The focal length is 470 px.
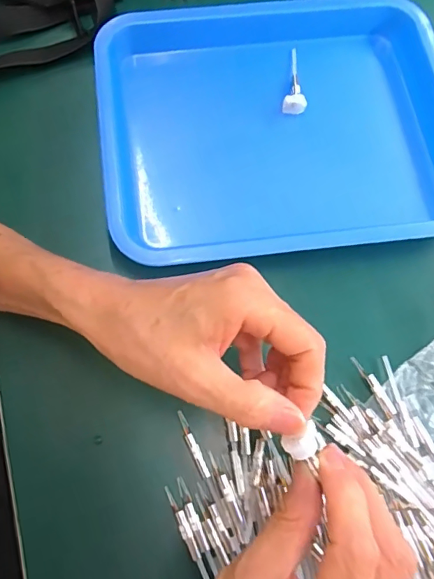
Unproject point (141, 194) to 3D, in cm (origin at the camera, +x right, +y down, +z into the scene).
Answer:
(-6.2, -7.6, 36.0)

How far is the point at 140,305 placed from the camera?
228 mm

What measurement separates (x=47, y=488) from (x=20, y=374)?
7.6 cm

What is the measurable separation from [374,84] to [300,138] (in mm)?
91

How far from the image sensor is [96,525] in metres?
0.31

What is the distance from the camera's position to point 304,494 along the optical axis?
238 millimetres

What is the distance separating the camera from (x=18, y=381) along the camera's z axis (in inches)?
12.57

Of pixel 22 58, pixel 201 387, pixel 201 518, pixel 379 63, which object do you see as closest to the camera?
pixel 201 387

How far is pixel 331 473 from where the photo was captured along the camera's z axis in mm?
226

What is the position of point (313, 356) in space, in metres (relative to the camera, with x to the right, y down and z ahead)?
(0.043, 0.030, 0.232)

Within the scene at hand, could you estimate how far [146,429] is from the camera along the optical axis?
323 millimetres

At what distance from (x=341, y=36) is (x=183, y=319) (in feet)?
1.10

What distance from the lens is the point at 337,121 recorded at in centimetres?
40.9

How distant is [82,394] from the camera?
0.33 m

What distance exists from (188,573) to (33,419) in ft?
0.45

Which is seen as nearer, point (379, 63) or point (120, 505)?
point (120, 505)

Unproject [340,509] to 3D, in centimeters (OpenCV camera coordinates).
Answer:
(4.9, 9.1, 21.4)

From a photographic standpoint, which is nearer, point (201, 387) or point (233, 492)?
point (201, 387)

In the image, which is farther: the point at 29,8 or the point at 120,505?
the point at 29,8

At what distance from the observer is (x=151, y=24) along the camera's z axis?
1.244 ft

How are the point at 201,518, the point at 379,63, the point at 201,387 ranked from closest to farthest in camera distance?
the point at 201,387, the point at 201,518, the point at 379,63

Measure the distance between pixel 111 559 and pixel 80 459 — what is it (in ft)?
0.20

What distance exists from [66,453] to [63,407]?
0.03 m
